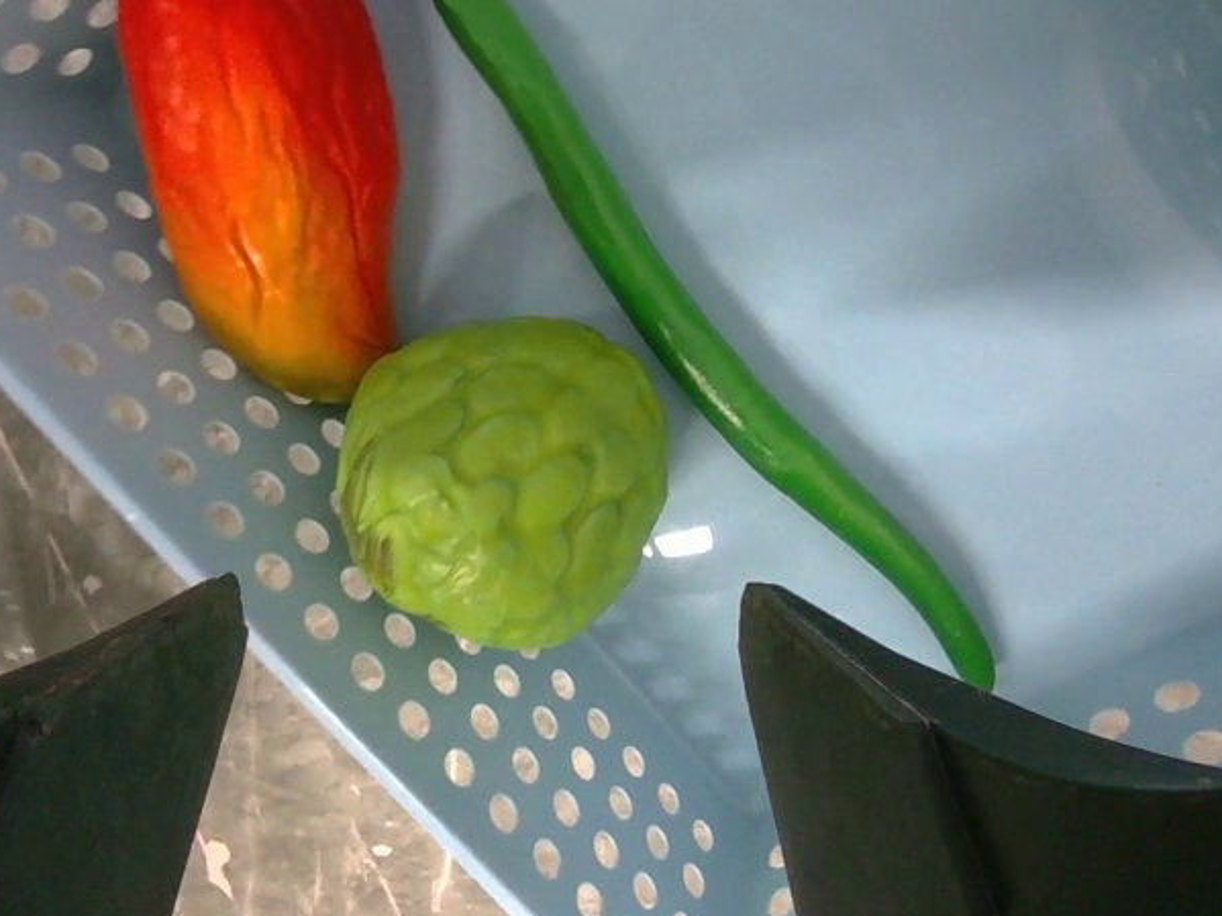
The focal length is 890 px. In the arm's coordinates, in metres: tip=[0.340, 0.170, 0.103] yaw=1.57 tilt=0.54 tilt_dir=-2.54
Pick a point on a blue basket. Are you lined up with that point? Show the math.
Blue basket: pixel (462, 755)
Spot straight below the gripper: (531, 541)
Offset right in the image ≈ -0.018 m
Offset up in the image ≈ -0.060 m
Image right, in the arm's axes = (cos(yaw), sin(yaw)) = (cos(1.57), sin(1.57)) = (0.001, 1.000)
Image up, in the arm's axes = (-sin(yaw), cos(yaw)) = (-1.000, 0.001)
Move = offset right · image right + offset up · image up = -0.018 · (0.001, 1.000) + (-0.060) · (-1.000, 0.001) = (0.060, -0.018) m
Goal = tip + move = (0.340, 0.170) + (0.060, -0.018) = (0.400, 0.152) m
Distance to move = √(0.060² + (-0.018)²) = 0.063 m
Lined up (within 0.02 m)? 0.063 ≥ 0.02, so no
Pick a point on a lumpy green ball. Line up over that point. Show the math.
Lumpy green ball: pixel (502, 480)
Spot straight below the gripper: (531, 541)
Offset right in the image ≈ -0.007 m
Offset up in the image ≈ 0.011 m
Image right, in the arm's axes = (cos(yaw), sin(yaw)) = (cos(1.57), sin(1.57)) = (0.001, 1.000)
Image up, in the arm's axes = (-sin(yaw), cos(yaw)) = (-1.000, 0.001)
Move = offset right · image right + offset up · image up = -0.007 · (0.001, 1.000) + 0.011 · (-1.000, 0.001) = (-0.011, -0.007) m
Goal = tip + move = (0.340, 0.170) + (-0.011, -0.007) = (0.329, 0.163) m
Distance to move = √((-0.011)² + (-0.007)²) = 0.013 m
Lined up already (within 0.02 m)? 0.013 < 0.02, so yes
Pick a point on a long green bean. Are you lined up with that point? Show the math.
Long green bean: pixel (717, 388)
Spot straight below the gripper: (531, 541)
Offset right in the image ≈ 0.025 m
Offset up in the image ≈ 0.015 m
Image right, in the arm's axes = (cos(yaw), sin(yaw)) = (cos(1.57), sin(1.57)) = (0.001, 1.000)
Image up, in the arm's axes = (-sin(yaw), cos(yaw)) = (-1.000, 0.001)
Move = offset right · image right + offset up · image up = 0.025 · (0.001, 1.000) + 0.015 · (-1.000, 0.001) = (-0.015, 0.025) m
Goal = tip + move = (0.340, 0.170) + (-0.015, 0.025) = (0.325, 0.195) m
Distance to move = √((-0.015)² + 0.025²) = 0.029 m
Lined up (within 0.02 m)? 0.029 ≥ 0.02, so no
